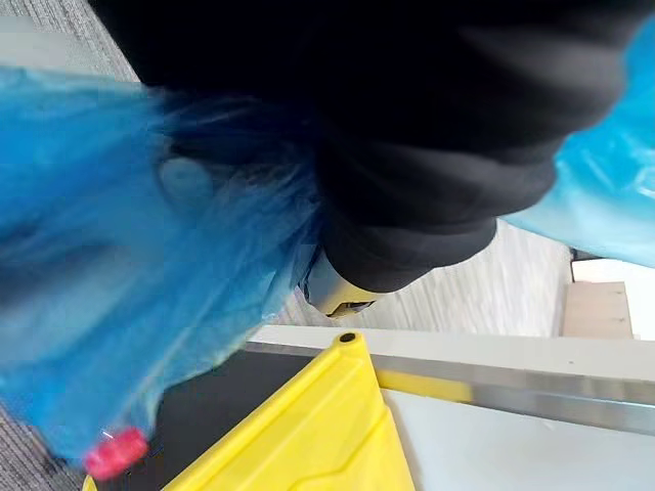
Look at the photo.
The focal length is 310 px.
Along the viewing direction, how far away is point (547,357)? About 0.304 meters
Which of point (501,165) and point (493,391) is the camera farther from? Point (493,391)
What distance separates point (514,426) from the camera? About 0.326 meters
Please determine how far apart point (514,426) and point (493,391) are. About 0.043 meters
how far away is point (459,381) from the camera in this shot About 0.343 meters
